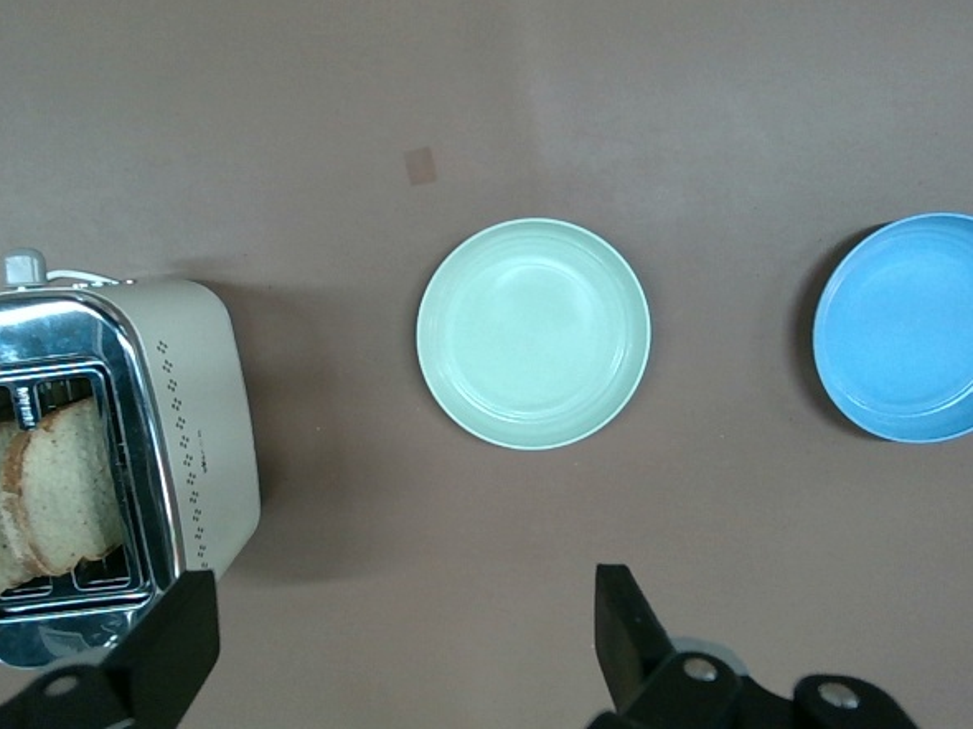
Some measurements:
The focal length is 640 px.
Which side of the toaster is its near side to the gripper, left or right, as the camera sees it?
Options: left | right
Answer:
right
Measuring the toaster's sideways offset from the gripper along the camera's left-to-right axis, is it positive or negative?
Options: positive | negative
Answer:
negative
